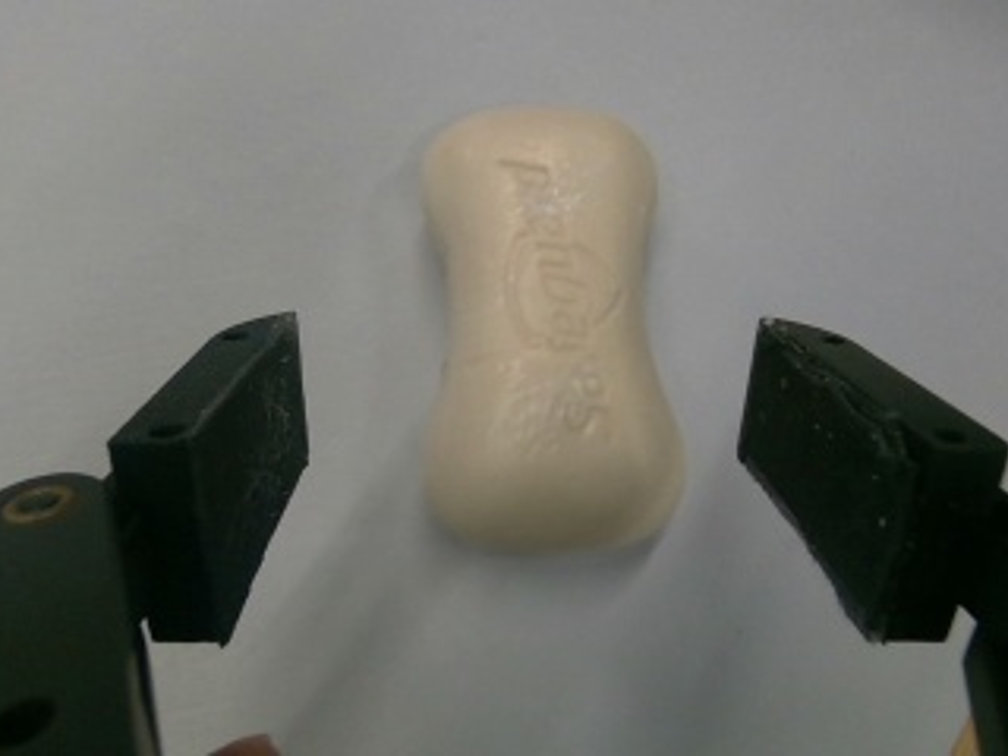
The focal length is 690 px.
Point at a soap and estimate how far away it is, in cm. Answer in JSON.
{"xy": [552, 436], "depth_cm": 12.5}
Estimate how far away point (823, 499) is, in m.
0.088
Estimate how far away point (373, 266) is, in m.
0.163
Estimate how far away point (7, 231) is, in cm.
16.1
